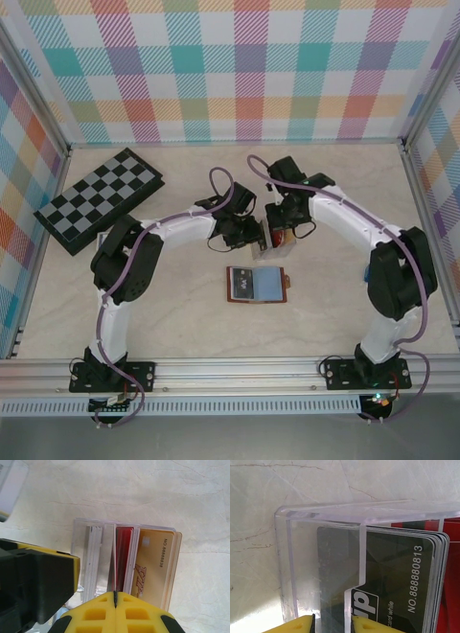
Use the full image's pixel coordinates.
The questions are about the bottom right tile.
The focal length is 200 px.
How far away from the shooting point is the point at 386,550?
3.20 inches

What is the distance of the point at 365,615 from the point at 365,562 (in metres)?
0.027

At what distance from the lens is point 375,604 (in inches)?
3.55

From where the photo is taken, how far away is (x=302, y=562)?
10.5 centimetres

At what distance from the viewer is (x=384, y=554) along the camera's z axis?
0.270 feet

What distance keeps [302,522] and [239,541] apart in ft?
0.103

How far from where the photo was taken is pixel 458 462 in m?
0.167

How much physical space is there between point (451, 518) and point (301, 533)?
0.074m

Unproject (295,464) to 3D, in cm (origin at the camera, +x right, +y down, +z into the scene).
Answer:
(-2.4, -3.9, 9.3)

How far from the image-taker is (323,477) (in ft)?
0.337

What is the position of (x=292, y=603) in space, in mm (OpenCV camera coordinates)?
(-30, 32, 108)

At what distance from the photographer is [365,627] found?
7.8 centimetres

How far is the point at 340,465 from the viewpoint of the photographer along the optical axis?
0.107 m

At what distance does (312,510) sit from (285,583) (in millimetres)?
41

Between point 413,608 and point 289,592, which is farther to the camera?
point 289,592

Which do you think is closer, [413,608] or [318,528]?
[413,608]

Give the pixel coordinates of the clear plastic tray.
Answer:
(286, 581)
